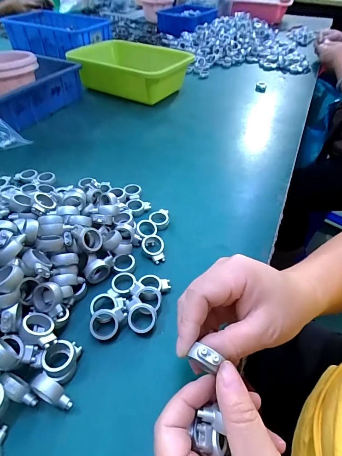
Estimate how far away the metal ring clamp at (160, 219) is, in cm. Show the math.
Opposite edges: (160, 209), (160, 230)
True span ≈ 2.8 cm
Span in the image = 230 - 209 = 21 px
Focal length ≈ 280 px
Distance from the camera = focal length × true span / span in the image = 280 × 2.8 / 21 = 37.3 cm
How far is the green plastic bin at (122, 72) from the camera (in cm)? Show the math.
Opposite edges: (66, 58), (183, 81)
True span ≈ 28.9 cm
Span in the image = √((183 - 66)² + (81 - 58)²) = 119 px
Distance from the camera = focal length × true span / span in the image = 280 × 28.9 / 119 = 68.0 cm
